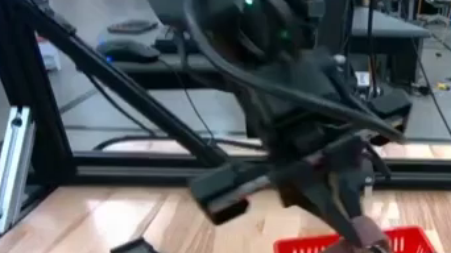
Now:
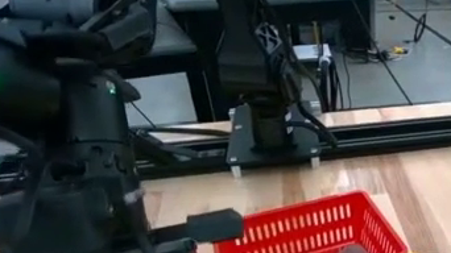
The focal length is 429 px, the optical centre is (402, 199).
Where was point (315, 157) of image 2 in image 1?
[369, 186]
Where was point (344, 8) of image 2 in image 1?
[403, 44]
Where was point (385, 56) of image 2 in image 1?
[428, 90]
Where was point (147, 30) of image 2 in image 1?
moved
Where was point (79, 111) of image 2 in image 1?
moved
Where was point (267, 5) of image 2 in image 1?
[347, 41]
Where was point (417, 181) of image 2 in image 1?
out of view
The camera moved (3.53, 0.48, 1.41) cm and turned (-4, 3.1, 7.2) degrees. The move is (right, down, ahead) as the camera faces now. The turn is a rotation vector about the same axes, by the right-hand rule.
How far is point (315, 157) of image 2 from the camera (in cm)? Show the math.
Match in image 1: (369, 186)
Lens distortion: small
Corrected for the turn = (369, 186) rotated by (4, -3.1, -7.2) degrees = (342, 162)
Shift in x = 342 - 315 = 27 px
Pixels from centre = 342 - 402 = -60 px
Depth = (focal length * move right - pixels from centre * move ahead) / shift = (429 * 3.53 - (-60) * 1.41) / 27 = (1514.37 - (-84.6)) / 27 = 1598.97 / 27 = 59.2 cm
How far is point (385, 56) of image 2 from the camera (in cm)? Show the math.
Match in image 1: (428, 90)
Lens distortion: small
Corrected for the turn = (428, 90) rotated by (4, -3.1, -7.2) degrees = (389, 57)
Shift in x = 389 - 385 = 4 px, too small to triangulate
Estimated depth ≈ 391.1 cm
